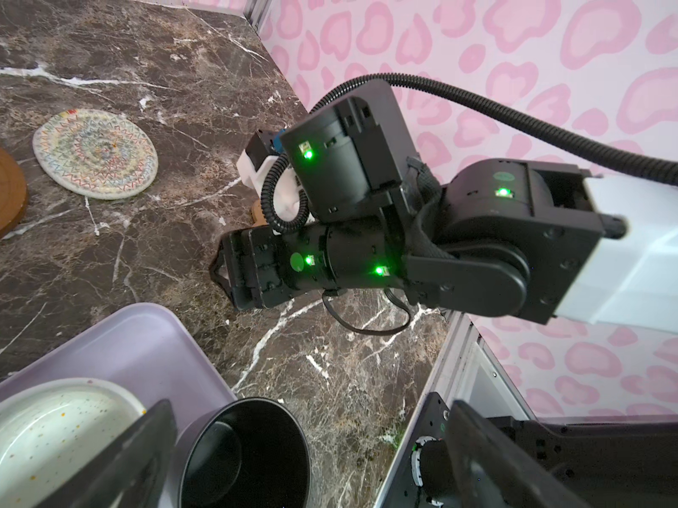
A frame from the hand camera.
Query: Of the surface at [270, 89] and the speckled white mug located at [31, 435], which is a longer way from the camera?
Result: the surface at [270, 89]
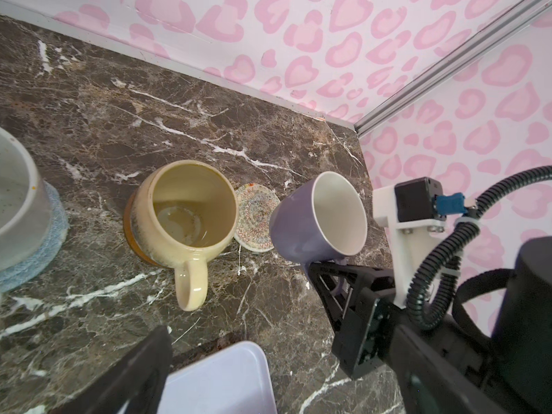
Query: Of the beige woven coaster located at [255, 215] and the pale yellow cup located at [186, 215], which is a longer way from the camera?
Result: the beige woven coaster
